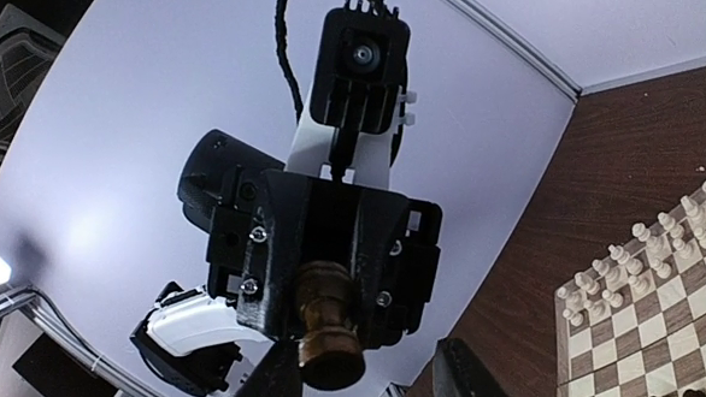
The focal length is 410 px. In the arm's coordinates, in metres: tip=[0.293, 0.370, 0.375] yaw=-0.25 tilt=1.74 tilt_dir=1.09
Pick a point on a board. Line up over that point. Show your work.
Board: pixel (672, 336)
Spot straight below the gripper: (367, 359)
Offset right in the image ≈ 0.039 m
Offset up in the image ≈ 0.171 m
Image right, in the arm's axes = (cos(yaw), sin(yaw)) = (cos(-0.25), sin(-0.25)) = (0.969, -0.247)
Image up, in the arm's axes = (-sin(yaw), cos(yaw)) = (0.247, 0.969)
Move = offset right × image right + offset up × image up = 0.039 × (0.969, -0.247) + 0.171 × (0.247, 0.969) = (0.080, 0.156) m
New position = tip + move = (0.293, 0.370) + (0.080, 0.156) = (0.373, 0.526) m
Distance to move = √(0.080² + 0.156²) = 0.175 m
Lined up before the move (within 0.02 m)? 0.175 ≥ 0.02, so no
